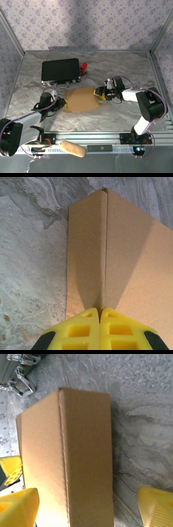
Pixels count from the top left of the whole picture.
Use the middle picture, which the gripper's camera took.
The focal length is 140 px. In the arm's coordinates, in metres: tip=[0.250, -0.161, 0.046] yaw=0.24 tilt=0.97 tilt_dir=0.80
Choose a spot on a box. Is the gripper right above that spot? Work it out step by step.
Box: at (138, 267)
Spot straight below the gripper: (73, 309)
Offset right in the picture ≈ 0.042 m
Offset up in the picture ≈ 0.032 m
Picture right, in the arm's axes = (cos(yaw), sin(yaw)) = (cos(0.24), sin(0.24)) = (0.971, 0.238)
Picture up, in the arm's axes = (-sin(yaw), cos(yaw)) = (-0.238, 0.971)
Move = offset right · picture right + offset up · picture up = 0.042 · (0.971, 0.238) + 0.032 · (-0.238, 0.971) = (0.033, 0.041) m
New position = tip + move = (0.250, -0.161) + (0.033, 0.041) = (0.283, -0.120) m
Length of the move = √(0.033² + 0.041²) = 0.053 m
Lined up (within 0.02 m)? 0.053 ≥ 0.02, so no
